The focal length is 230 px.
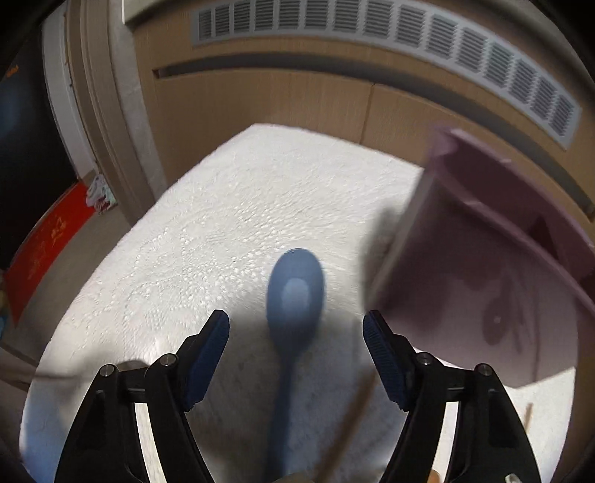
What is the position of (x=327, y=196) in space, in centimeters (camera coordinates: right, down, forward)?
(3.0, -5.2, 20.8)

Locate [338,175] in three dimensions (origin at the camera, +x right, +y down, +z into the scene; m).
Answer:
(0.045, -0.081, 0.230)

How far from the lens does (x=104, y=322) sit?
0.122 meters

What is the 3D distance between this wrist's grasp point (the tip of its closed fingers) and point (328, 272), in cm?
4.3

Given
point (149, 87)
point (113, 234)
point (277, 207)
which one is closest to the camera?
point (277, 207)

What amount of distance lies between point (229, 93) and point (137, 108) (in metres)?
0.278

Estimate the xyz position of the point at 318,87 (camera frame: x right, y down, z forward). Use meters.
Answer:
(0.031, -0.221, 0.249)

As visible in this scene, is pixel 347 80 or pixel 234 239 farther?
pixel 347 80

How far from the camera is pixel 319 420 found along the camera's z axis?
0.101 m

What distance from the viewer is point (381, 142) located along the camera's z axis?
10.70 inches

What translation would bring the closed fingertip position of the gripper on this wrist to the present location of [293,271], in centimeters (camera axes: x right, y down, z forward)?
(-0.3, -2.3, 2.9)

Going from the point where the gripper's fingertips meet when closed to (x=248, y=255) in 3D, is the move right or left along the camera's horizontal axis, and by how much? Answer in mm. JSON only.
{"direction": "left", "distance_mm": 36}

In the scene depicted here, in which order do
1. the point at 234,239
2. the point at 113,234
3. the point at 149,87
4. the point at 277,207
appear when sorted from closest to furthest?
the point at 234,239
the point at 277,207
the point at 149,87
the point at 113,234

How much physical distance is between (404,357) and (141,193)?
64.6 centimetres

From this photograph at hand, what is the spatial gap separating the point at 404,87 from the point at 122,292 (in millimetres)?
362

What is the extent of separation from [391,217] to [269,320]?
0.461ft

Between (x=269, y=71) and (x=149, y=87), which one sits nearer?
(x=269, y=71)

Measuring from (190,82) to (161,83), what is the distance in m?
0.096

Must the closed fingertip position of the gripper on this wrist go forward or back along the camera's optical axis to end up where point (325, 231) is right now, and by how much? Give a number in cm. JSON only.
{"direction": "forward", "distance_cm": 5.3}

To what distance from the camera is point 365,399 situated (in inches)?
4.25

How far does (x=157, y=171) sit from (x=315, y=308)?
599 mm

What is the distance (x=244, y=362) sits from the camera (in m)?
0.120

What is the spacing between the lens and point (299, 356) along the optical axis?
0.124m

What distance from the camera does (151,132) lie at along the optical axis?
435mm

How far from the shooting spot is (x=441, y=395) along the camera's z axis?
5.0 centimetres

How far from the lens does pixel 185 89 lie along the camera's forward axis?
0.316 m

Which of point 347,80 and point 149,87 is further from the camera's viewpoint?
point 149,87
